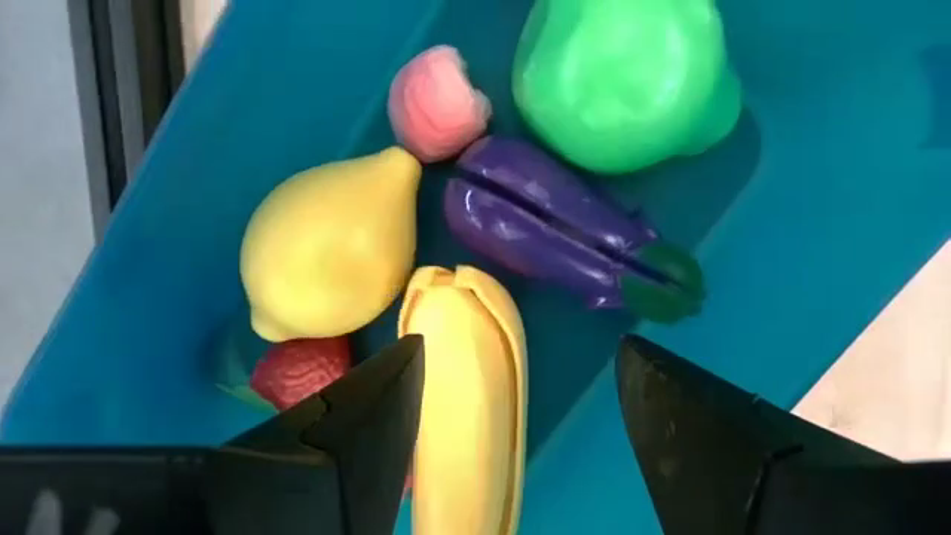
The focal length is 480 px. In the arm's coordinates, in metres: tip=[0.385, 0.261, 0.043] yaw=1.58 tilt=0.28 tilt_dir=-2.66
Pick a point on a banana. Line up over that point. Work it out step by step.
Banana: pixel (461, 311)
Where the gripper would land: (526, 342)
Offset right in the picture: about -0.016 m
Offset up in the picture: about 0.008 m
Picture right, in the arm's axes = (cos(yaw), sin(yaw)) = (cos(1.58), sin(1.58)) = (-0.009, 1.000)
Picture up, in the arm's axes = (-sin(yaw), cos(yaw)) = (-1.000, -0.009)
Move = offset right * picture right + offset up * picture up = -0.016 * (-0.009, 1.000) + 0.008 * (-1.000, -0.009) = (-0.008, -0.016) m
New position = tip + move = (0.385, 0.261) + (-0.008, -0.016) = (0.377, 0.245) m
Distance to move = sqrt((-0.008)^2 + (-0.016)^2) = 0.018 m
Lined up already (within 0.02 m)? 0.018 < 0.02, so yes
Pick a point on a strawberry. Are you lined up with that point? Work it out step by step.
Strawberry: pixel (305, 363)
Where the gripper would land: (526, 342)
Offset right in the picture: about -0.062 m
Offset up in the picture: about -0.009 m
Picture right, in the arm's axes = (cos(yaw), sin(yaw)) = (cos(1.58), sin(1.58)) = (-0.009, 1.000)
Picture up, in the arm's axes = (-sin(yaw), cos(yaw)) = (-1.000, -0.009)
Move = offset right * picture right + offset up * picture up = -0.062 * (-0.009, 1.000) + (-0.009) * (-1.000, -0.009) = (0.010, -0.062) m
New position = tip + move = (0.385, 0.261) + (0.010, -0.062) = (0.395, 0.199) m
Distance to move = sqrt(0.010^2 + (-0.062)^2) = 0.063 m
Lined up (within 0.02 m)? 0.063 >= 0.02, so no
